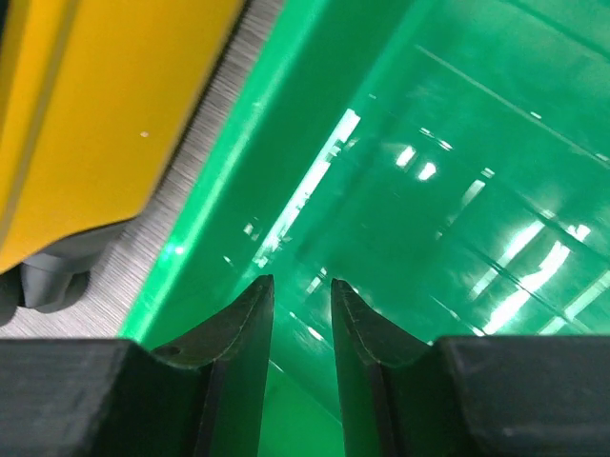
**Question:** I'm trying to figure out how much farther back the grey wheel @ [42, 280] is than the spot at pixel [483, 182]. Any idea?
**Answer:** approximately 3.9 cm

**Question:** camera to the spot at pixel [517, 25] distance pls
**Answer:** approximately 13.5 cm

**Question:** Check which of the spot at pixel [196, 273] and the spot at pixel [148, 186] is farther from the camera.
**Answer:** the spot at pixel [148, 186]

**Question:** Let me know the depth of the spot at pixel [459, 53].
**Answer:** approximately 14.3 cm

**Question:** Give me the range from the camera to the spot at pixel [401, 177].
**Answer:** approximately 15.9 cm

